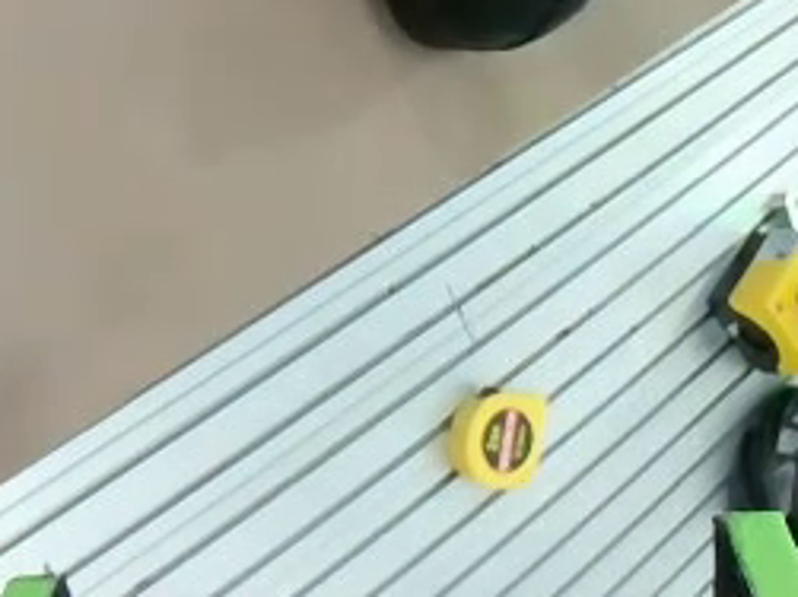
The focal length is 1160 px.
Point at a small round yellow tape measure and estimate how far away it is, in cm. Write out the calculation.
Pixel: (500, 427)
Edges: (497, 392), (497, 487)
Apparent span = 487 - 392 = 95 px
Physical span ≈ 5.8 cm
Distance = focal length · physical span / apparent span = 1160 · 5.8 / 95 = 70.8 cm
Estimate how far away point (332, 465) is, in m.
0.653
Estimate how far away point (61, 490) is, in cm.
56.7
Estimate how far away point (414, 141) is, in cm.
51.1
